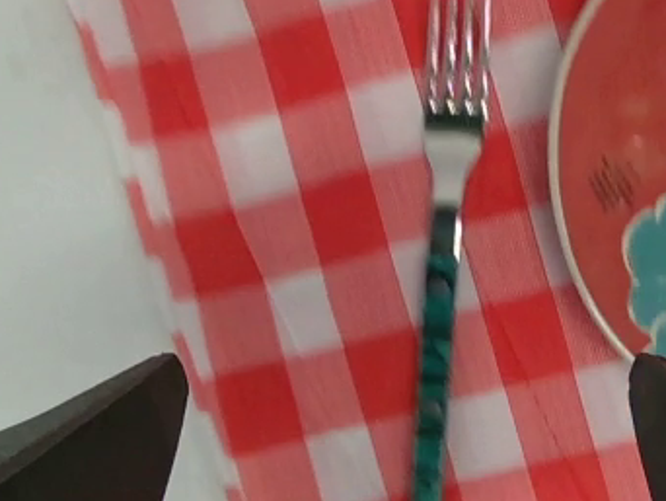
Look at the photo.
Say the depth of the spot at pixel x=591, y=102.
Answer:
about 26.7 centimetres
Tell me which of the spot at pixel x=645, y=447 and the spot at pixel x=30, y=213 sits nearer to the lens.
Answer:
the spot at pixel x=645, y=447
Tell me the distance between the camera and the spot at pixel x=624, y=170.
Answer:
about 26.9 centimetres
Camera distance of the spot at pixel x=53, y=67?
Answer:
about 33.2 centimetres
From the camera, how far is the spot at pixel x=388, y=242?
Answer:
about 29.9 centimetres
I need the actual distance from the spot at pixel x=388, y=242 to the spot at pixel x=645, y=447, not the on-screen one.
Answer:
about 17.3 centimetres
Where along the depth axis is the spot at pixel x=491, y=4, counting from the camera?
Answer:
about 29.1 centimetres
